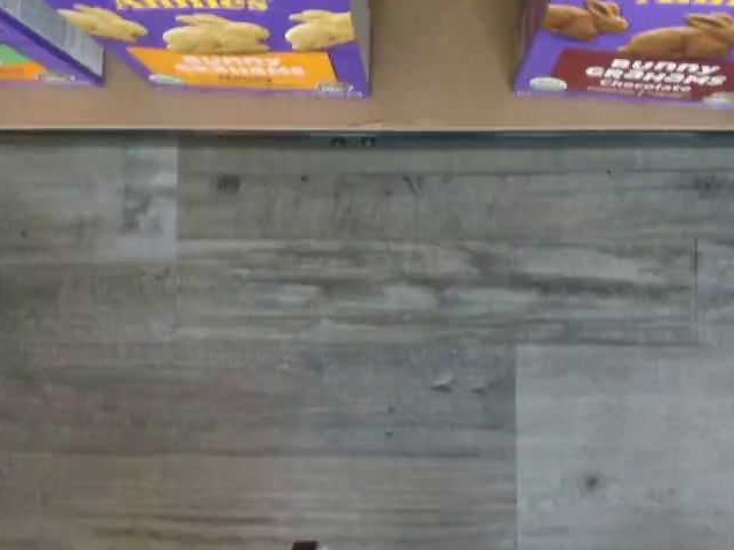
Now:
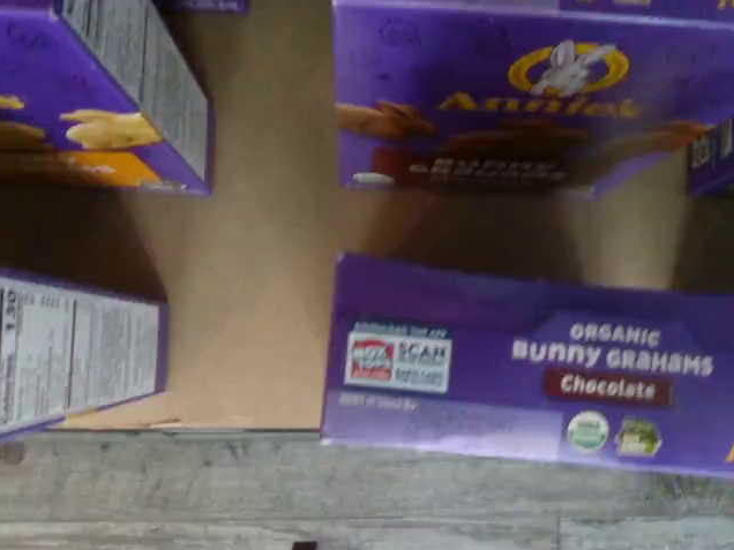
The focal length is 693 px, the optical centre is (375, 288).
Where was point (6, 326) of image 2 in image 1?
out of view
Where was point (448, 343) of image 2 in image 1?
out of view
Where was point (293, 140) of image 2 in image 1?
out of view
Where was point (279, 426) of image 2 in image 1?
[463, 127]
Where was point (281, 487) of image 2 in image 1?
[450, 213]
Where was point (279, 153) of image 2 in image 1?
out of view
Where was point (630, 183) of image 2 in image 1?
out of view
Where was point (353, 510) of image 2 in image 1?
[512, 232]
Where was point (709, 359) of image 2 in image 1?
out of view
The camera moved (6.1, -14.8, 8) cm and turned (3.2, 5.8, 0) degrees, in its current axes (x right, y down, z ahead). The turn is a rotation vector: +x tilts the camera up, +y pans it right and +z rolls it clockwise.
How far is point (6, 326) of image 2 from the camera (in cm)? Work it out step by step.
In image 1: out of view, so can't triangulate
Depth by eye ≈ 19.0 cm
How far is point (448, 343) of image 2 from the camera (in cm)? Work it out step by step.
In image 1: out of view, so can't triangulate
Depth by eye ≈ 16.6 cm
